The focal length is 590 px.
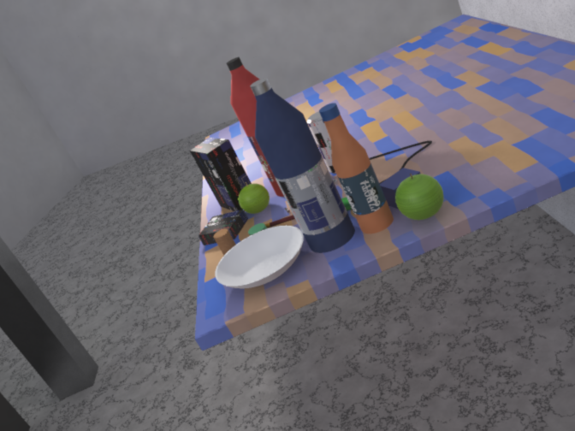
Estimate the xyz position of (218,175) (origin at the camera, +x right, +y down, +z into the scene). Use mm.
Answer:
(-153, -88, 1305)

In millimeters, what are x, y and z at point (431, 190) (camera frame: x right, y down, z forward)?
(231, -41, 951)

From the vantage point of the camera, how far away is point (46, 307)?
2236 millimetres

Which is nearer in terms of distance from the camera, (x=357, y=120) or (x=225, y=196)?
(x=225, y=196)

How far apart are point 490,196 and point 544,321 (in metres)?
0.828

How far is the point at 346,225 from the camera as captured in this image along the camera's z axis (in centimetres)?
102.9

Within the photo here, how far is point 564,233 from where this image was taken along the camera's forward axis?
1.908 m

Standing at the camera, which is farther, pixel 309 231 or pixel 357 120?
pixel 357 120

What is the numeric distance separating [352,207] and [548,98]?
0.485 metres

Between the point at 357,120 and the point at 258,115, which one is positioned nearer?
the point at 258,115

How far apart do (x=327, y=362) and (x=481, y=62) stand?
0.991 m

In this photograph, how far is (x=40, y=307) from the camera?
2.196 meters

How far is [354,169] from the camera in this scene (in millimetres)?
966

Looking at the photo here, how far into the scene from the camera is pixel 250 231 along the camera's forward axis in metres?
1.187

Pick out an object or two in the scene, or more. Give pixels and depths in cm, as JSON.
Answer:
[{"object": "bottle", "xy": [300, 171], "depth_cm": 96.3}, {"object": "box", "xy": [222, 171], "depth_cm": 130.6}, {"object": "cylinder", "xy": [224, 240], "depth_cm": 117.4}]

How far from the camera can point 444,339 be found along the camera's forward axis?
68.17 inches

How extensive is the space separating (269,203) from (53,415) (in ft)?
4.949

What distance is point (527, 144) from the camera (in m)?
1.056
